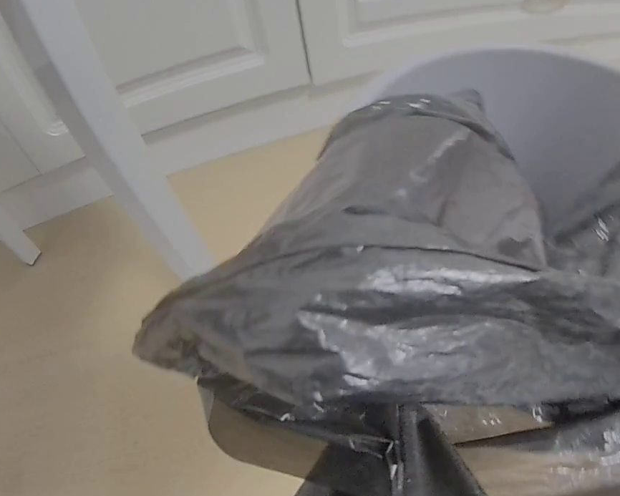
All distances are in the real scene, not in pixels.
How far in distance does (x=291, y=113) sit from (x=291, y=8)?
15.5 cm

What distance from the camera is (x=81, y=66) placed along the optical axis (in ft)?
0.530

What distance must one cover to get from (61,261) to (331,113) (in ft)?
1.457

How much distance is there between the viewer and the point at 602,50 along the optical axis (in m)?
0.528

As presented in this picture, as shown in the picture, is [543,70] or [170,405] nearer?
[543,70]

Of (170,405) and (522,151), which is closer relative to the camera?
(522,151)

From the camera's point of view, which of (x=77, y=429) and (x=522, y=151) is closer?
(x=522, y=151)

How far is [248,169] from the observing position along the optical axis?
52.8 cm

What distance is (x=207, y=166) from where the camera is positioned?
0.547 meters

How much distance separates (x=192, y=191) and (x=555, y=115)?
0.457m

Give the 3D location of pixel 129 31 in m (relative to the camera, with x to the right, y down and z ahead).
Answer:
(-0.214, -0.234, 0.369)

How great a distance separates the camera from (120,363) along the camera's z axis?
39.3 cm

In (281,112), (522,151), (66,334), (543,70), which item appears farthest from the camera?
(281,112)

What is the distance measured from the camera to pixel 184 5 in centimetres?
36.2

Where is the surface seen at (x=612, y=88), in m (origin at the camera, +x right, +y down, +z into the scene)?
(0.193, -0.104, 0.176)

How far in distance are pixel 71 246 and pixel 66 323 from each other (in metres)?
0.125

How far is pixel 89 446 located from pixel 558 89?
0.526 meters

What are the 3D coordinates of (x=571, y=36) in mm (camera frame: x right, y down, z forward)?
(452, -378, 489)

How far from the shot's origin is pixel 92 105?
0.175 metres

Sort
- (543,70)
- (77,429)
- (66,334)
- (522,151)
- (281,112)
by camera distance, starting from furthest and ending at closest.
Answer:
1. (281,112)
2. (66,334)
3. (77,429)
4. (522,151)
5. (543,70)

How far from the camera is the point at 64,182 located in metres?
0.502

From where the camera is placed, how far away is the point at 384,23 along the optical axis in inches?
16.95

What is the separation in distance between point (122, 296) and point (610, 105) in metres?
0.520
